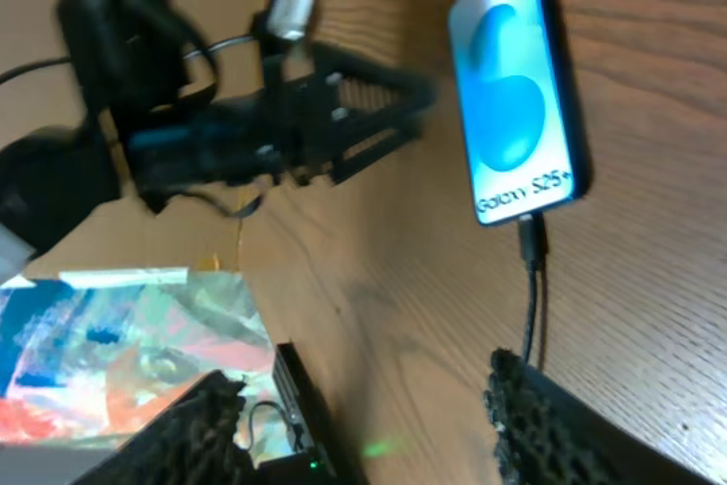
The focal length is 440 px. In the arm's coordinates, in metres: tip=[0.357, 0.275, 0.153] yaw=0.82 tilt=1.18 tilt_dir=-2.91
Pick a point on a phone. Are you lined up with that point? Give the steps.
Phone: pixel (525, 134)
Going straight down, the gripper lands at: (725, 354)
Error right in the picture ≈ -0.077 m
Error up in the picture ≈ 0.110 m
Picture right, in the arm's axes = (cos(yaw), sin(yaw)) = (cos(0.82), sin(0.82)) = (0.682, 0.731)
Picture up, in the arm's axes = (-sin(yaw), cos(yaw)) = (-0.731, 0.682)
Move = error right × picture right + error up × picture up = -0.077 × (0.682, 0.731) + 0.110 × (-0.731, 0.682) = (-0.133, 0.019) m
Goal = tip + move = (0.357, 0.275) + (-0.133, 0.019) = (0.224, 0.294) m
Length of the move = √((-0.133)² + 0.019²) = 0.134 m
Lined up (within 0.02 m)? 0.134 ≥ 0.02, so no
